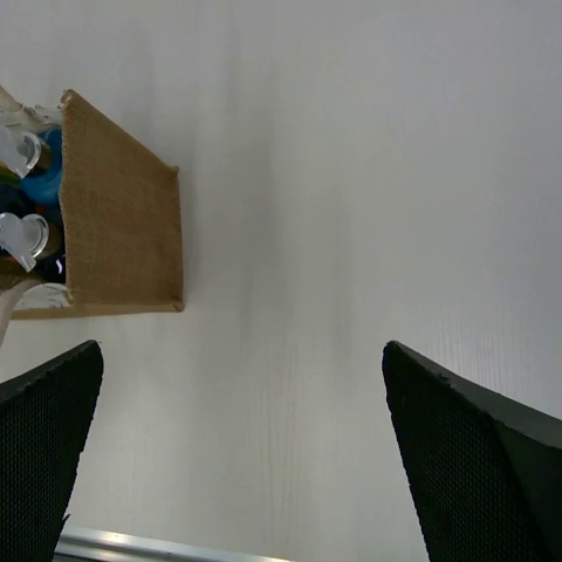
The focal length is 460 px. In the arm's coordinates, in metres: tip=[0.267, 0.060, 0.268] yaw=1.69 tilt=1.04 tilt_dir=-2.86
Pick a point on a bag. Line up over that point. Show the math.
Bag: pixel (117, 192)
Where the gripper would land: (321, 350)
Gap right in the image ≈ -0.145 m
Gap up in the image ≈ 0.120 m
Image right, in the arm's axes = (cos(yaw), sin(yaw)) = (cos(1.69), sin(1.69)) = (-0.119, 0.993)
Image up, in the arm's axes = (-sin(yaw), cos(yaw)) = (-0.993, -0.119)
Move = gap right × image right + gap up × image up = -0.145 × (-0.119, 0.993) + 0.120 × (-0.993, -0.119) = (-0.102, -0.158) m
New position = tip + move = (0.267, 0.060) + (-0.102, -0.158) = (0.165, -0.098) m
Distance to move = √((-0.102)² + (-0.158)²) = 0.188 m
Lined up before the move (within 0.02 m)? 0.188 ≥ 0.02, so no
